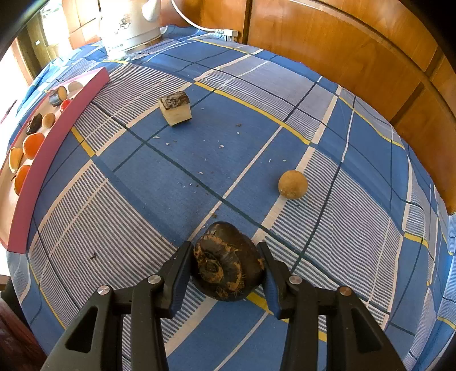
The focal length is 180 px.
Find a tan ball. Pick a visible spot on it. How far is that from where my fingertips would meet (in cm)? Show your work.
Where the fingertips would meet: at (225, 247), depth ≈ 12.9 cm
Tan ball: at (293, 184), depth ≈ 12.8 cm
Forward = object depth − fingertip depth = 12.8 − 12.9 = -0.1 cm
Right of the fingertips ≈ 5.2 cm
Down from the fingertips ≈ -4.8 cm
Total distance = √(forward² + right² + down²) = √((-0.1)² + 5.2² + (-4.8)²) = 7.1 cm
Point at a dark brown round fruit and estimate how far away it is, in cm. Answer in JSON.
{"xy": [228, 262], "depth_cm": 8.5}
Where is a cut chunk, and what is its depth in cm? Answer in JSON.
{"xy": [175, 111], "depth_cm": 14.3}
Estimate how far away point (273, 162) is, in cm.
15.2
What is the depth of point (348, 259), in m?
0.121
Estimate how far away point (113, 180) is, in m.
0.134
